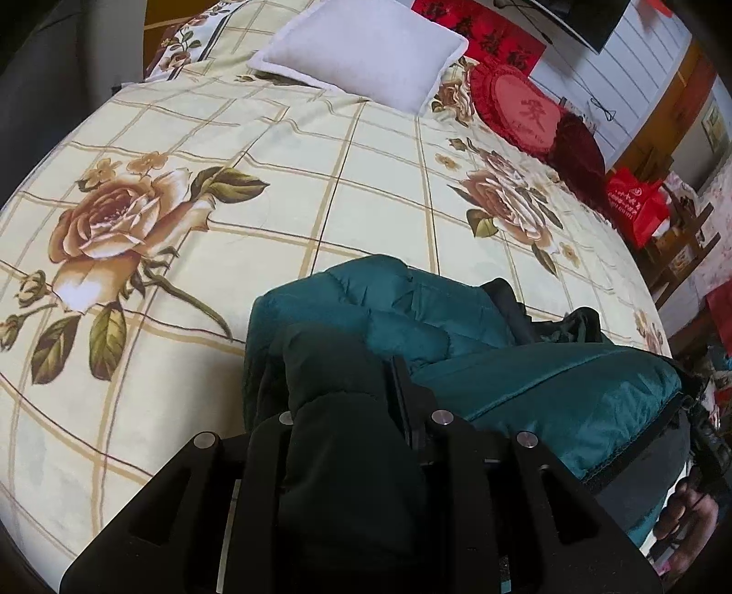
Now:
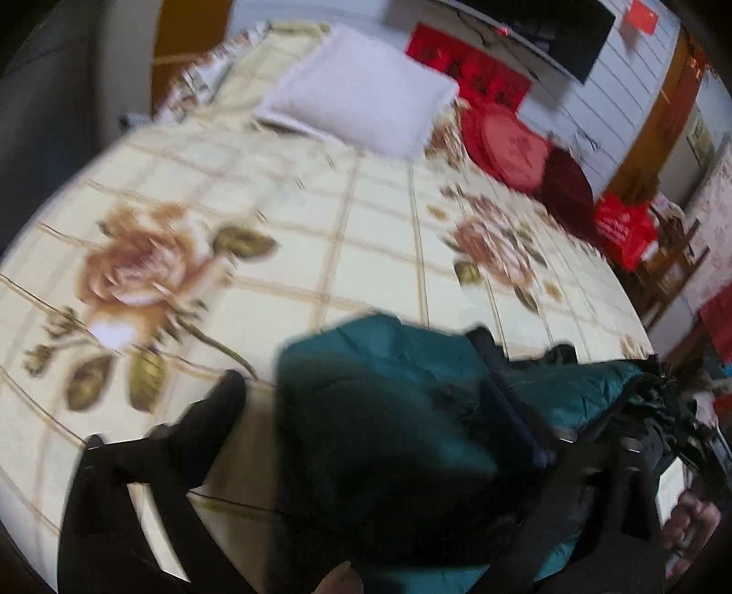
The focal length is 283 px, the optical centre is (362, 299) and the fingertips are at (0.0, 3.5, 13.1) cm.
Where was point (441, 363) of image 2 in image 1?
[458, 320]
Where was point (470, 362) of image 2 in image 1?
[491, 321]
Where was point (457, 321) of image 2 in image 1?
[472, 275]
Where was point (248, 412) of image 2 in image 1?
[216, 378]
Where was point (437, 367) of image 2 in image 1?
[453, 324]
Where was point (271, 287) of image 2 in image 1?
[257, 232]
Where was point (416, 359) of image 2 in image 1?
[426, 314]
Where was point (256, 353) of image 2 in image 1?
[232, 307]
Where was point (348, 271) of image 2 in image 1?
[347, 215]
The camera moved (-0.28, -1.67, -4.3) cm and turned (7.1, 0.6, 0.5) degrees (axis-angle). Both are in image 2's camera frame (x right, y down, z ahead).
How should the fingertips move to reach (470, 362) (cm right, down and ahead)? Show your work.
Same point in image 1: (491, 321)
Lens distortion: small
Corrected for the turn = (491, 321) rotated by (-7.1, -0.6, -0.5) degrees = (490, 355)
Parallax in x = 490 - 470 = 20 px
Pixels from centre = 490 - 362 = 128 px
Depth = (focal length * move right - pixels from centre * move ahead) / parallax = (283 * (-0.28) - 128 * (-4.3)) / 20 = (-79.24 - (-550.4)) / 20 = 471.16 / 20 = 23.6 cm
Right of the camera: about 9.7 cm
Down from the camera: about 5.6 cm
From the fingertips = (right, down, depth) - fingertips = (9.7, 5.6, 23.6) - (0.0, 3.5, 13.1) = (9.7, 2.1, 10.5) cm
Would closing now pinch that exact spot? no
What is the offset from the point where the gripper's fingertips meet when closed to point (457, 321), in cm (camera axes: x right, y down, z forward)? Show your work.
Same point in image 1: (472, 275)
Lens distortion: too large to triangulate
Depth: about 30.4 cm
Right of the camera: about 10.7 cm
Down from the camera: about 2.5 cm
From the fingertips = (right, down, depth) - fingertips = (10.7, 2.5, 30.4) - (0.0, 3.5, 13.1) = (10.7, -1.0, 17.3) cm
Would closing now pinch that exact spot? no
